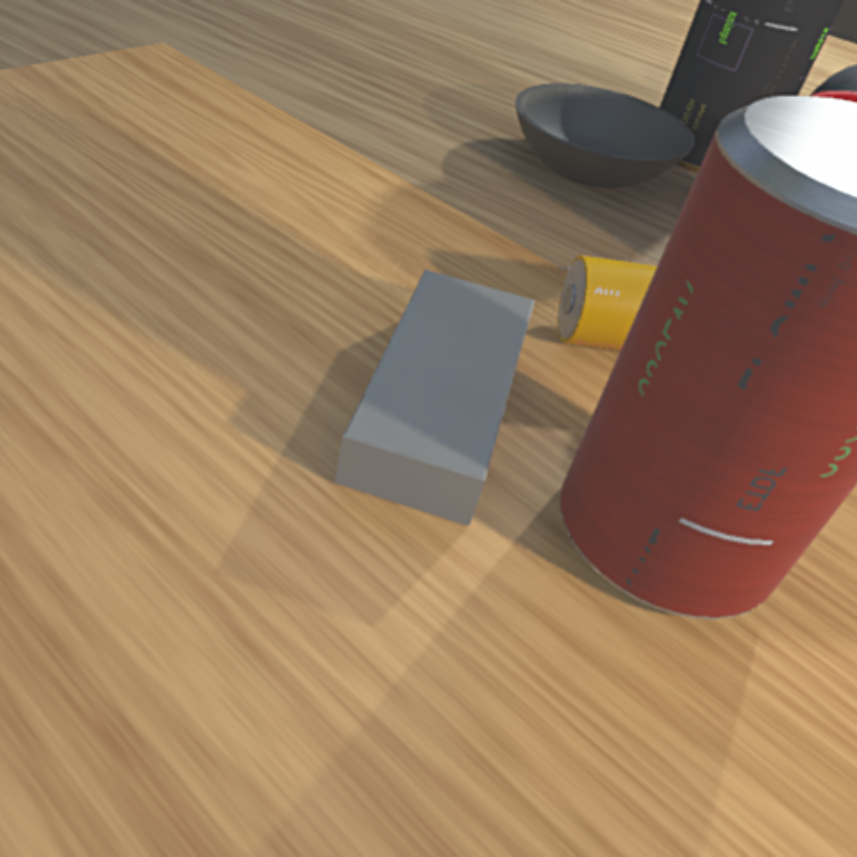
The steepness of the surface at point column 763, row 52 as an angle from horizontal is 90 degrees.
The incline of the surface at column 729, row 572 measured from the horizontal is 90 degrees.
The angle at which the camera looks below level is 41 degrees.
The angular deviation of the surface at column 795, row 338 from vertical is 0 degrees.
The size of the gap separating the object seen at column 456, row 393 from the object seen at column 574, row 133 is 134 mm.
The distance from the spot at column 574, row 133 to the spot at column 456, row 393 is 274 mm.
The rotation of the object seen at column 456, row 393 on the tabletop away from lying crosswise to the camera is 76 degrees.
